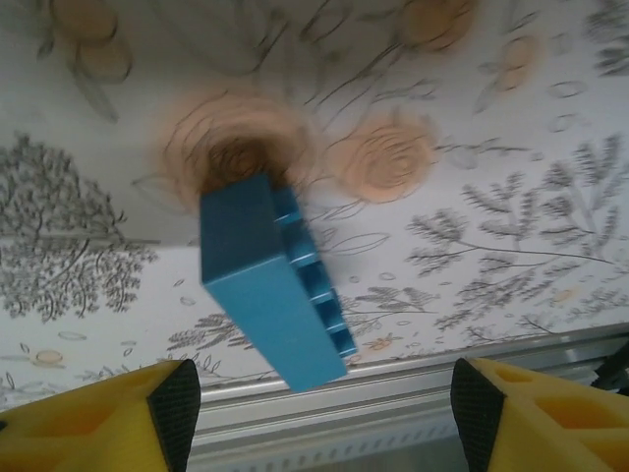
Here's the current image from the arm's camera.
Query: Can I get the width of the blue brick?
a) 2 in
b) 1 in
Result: b
